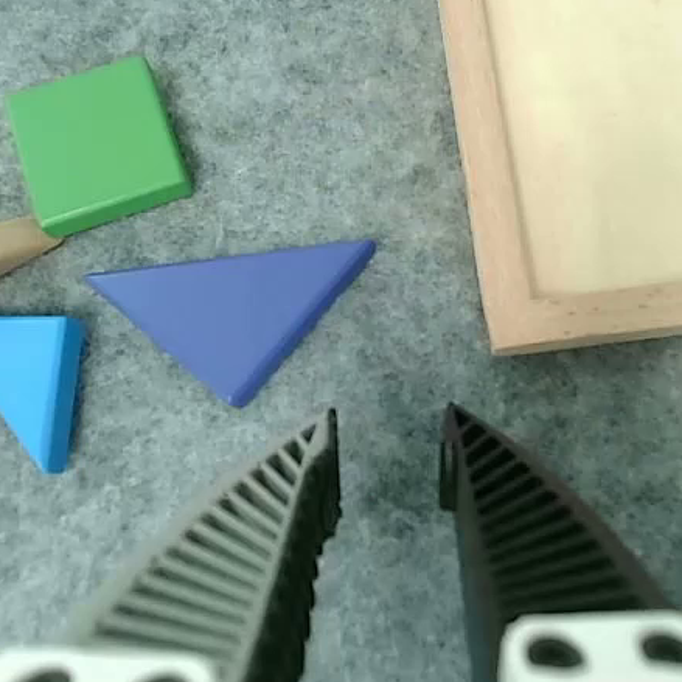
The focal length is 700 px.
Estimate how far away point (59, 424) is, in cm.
15.5
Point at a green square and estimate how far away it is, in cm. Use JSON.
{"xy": [95, 143], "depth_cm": 16.8}
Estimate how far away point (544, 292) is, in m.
0.157
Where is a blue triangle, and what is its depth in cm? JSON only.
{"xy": [230, 316], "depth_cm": 15.5}
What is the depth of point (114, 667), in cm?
7.1
